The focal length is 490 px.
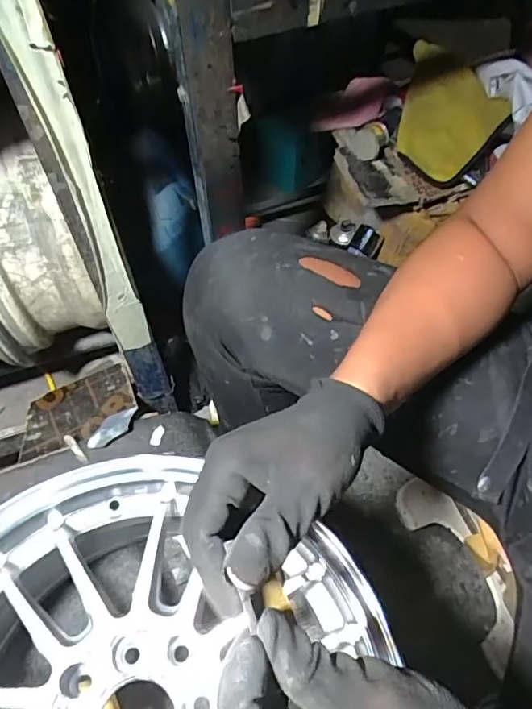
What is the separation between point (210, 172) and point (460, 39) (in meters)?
1.055

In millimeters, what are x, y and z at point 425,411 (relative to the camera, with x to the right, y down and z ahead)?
(144, 51, 444)

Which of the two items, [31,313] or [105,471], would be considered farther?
[31,313]

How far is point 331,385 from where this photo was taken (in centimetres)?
30.8

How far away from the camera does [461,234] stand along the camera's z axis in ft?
1.296

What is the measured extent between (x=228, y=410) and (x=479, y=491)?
10.36 inches

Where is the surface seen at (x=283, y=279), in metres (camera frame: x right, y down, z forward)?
(0.014, -0.059, 0.392)

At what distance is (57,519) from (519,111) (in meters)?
0.835

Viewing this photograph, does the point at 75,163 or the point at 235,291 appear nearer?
the point at 235,291

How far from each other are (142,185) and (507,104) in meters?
0.643

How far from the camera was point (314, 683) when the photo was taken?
215 millimetres

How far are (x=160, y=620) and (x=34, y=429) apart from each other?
417 millimetres

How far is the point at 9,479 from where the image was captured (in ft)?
2.113

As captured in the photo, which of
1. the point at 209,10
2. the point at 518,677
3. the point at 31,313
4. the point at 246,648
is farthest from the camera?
the point at 31,313

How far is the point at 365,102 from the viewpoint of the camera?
0.818 metres

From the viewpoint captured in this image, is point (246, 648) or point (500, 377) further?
point (500, 377)

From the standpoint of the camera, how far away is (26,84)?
1.297 ft

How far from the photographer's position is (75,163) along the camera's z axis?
0.452m

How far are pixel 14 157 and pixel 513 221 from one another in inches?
21.97

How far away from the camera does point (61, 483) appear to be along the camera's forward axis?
450 millimetres

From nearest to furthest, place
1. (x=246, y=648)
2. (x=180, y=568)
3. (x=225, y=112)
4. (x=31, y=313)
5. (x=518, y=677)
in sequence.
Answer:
1. (x=246, y=648)
2. (x=518, y=677)
3. (x=225, y=112)
4. (x=180, y=568)
5. (x=31, y=313)

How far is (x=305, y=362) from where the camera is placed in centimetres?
42.2

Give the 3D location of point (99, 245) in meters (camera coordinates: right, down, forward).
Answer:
(-0.180, -0.118, 0.534)
